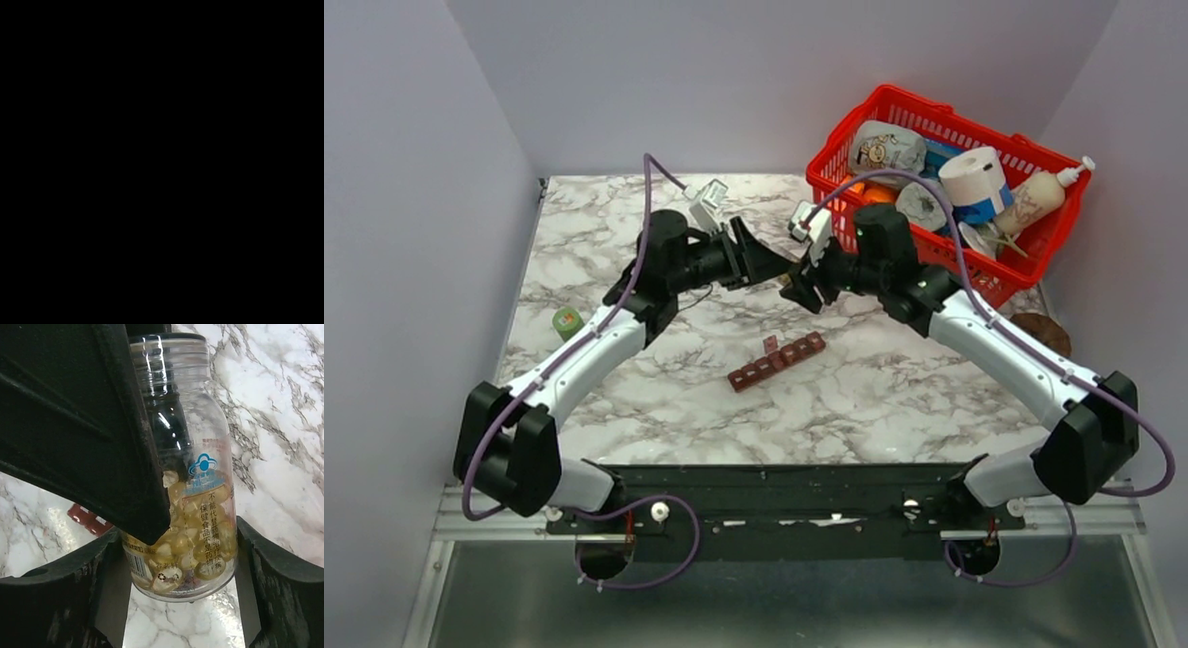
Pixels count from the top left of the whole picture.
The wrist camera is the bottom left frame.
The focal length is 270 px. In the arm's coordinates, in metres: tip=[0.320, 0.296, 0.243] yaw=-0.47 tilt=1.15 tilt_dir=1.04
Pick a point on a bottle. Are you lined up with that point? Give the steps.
Bottle: pixel (203, 432)
Where the gripper would land if lowered vertically: (184, 522)
Offset right in the image ≈ 0.003 m
Offset up in the image ≈ 0.025 m
Image right, in the arm's axes = (cos(yaw), sin(yaw)) = (cos(-0.47), sin(-0.47)) = (0.892, -0.453)
Image up, in the arm's axes = (-sin(yaw), cos(yaw)) = (0.453, 0.892)
Move = offset right × image right + offset up × image up = 0.003 × (0.892, -0.453) + 0.025 × (0.453, 0.892) = (0.014, 0.021) m
Goal = tip + move = (0.320, 0.296) + (0.014, 0.021) = (0.334, 0.317) m
Length of the move = √(0.014² + 0.021²) = 0.025 m
Lined up (within 0.02 m)? 0.025 ≥ 0.02, so no
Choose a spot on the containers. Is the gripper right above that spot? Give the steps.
Containers: pixel (87, 518)
Where the gripper would land if lowered vertically: (184, 522)
Offset right in the image ≈ -0.108 m
Offset up in the image ≈ 0.035 m
Image right, in the arm's axes = (cos(yaw), sin(yaw)) = (cos(-0.47), sin(-0.47)) = (0.892, -0.453)
Image up, in the arm's axes = (-sin(yaw), cos(yaw)) = (0.453, 0.892)
Move = offset right × image right + offset up × image up = -0.108 × (0.892, -0.453) + 0.035 × (0.453, 0.892) = (-0.080, 0.080) m
Goal = tip + move = (0.320, 0.296) + (-0.080, 0.080) = (0.240, 0.376) m
Length of the move = √((-0.080)² + 0.080²) = 0.113 m
Lined up (within 0.02 m)? 0.113 ≥ 0.02, so no
